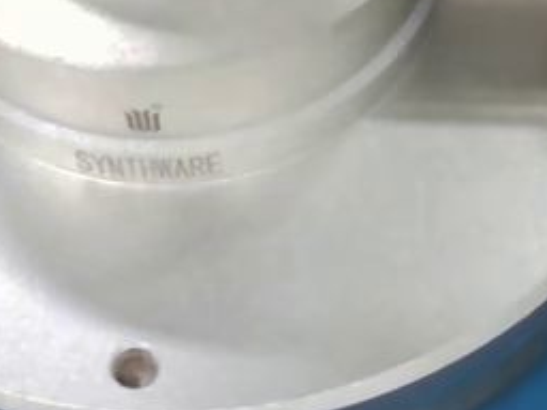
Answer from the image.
Tell me the distance from the viewpoint to the spot at pixel [524, 282]. Tell me briefly. Answer: Approximately 17.0cm.
What is the depth value of the spot at pixel [178, 137]? Answer in a sentence. Answer: Its depth is about 16.7cm.
Please estimate how far the spot at pixel [152, 366] lies from the spot at pixel [330, 188]. Answer in a sentence. Answer: It's about 3.4cm.
Please tell me the depth of the spot at pixel [112, 221] as seen from the camera. Tell me briefly. Answer: Close to 17.3cm.
What is the distance between the camera and the spot at pixel [520, 257]? Answer in a sentence. Answer: That's 17.1cm.
Is the gap between the camera and the spot at pixel [330, 188] smaller than 8cm? (Y/N) Answer: N
i need the depth for the spot at pixel [152, 366]
Answer in a sentence. Answer: It's about 16.5cm away.
